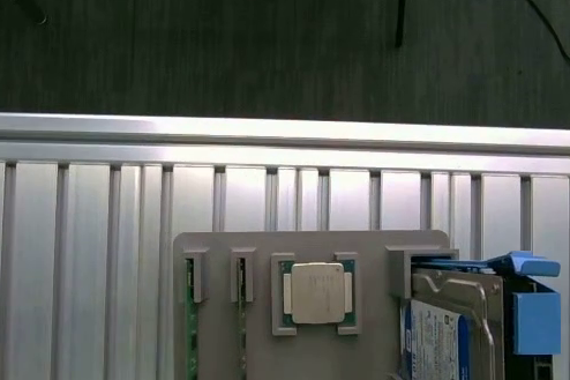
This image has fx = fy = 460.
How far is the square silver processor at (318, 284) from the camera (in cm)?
33.2
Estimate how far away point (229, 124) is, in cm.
34.9
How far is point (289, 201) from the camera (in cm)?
34.9
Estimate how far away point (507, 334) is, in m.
0.19
